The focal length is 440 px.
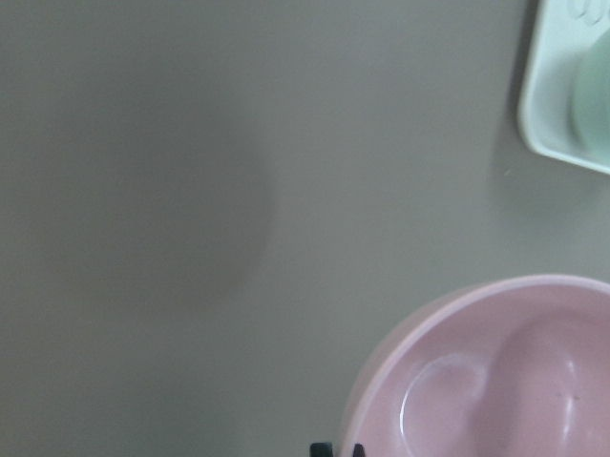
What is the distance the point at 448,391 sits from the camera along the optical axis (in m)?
0.207

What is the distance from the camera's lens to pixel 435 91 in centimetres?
33.8

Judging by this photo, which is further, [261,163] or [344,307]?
[344,307]

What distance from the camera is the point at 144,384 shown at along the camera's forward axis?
0.926 ft

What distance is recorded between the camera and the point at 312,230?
12.35 inches

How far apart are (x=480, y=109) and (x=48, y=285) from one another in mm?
331

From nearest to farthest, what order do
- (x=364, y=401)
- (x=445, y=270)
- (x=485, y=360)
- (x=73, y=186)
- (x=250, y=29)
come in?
(x=364, y=401) < (x=485, y=360) < (x=73, y=186) < (x=250, y=29) < (x=445, y=270)

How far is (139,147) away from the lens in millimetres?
267

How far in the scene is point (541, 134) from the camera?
381 millimetres

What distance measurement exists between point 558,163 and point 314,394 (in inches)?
11.43

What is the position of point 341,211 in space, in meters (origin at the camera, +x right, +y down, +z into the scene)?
(0.026, -0.012, 0.320)

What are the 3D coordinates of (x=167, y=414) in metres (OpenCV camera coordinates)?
(-0.090, 0.122, 0.290)

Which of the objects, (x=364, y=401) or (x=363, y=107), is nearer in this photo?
(x=364, y=401)

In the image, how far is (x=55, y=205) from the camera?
0.835 feet

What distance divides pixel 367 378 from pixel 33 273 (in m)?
0.201

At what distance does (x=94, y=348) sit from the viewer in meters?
0.270

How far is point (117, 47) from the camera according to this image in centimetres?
25.8

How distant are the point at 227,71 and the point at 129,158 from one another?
0.082m

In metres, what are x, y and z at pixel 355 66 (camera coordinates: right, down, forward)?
(0.035, -0.114, 0.312)

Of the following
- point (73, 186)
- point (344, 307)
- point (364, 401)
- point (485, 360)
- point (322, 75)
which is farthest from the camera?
point (344, 307)

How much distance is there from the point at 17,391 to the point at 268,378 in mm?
153

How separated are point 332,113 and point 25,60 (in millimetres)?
185

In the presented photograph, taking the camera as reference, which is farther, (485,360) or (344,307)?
(344,307)
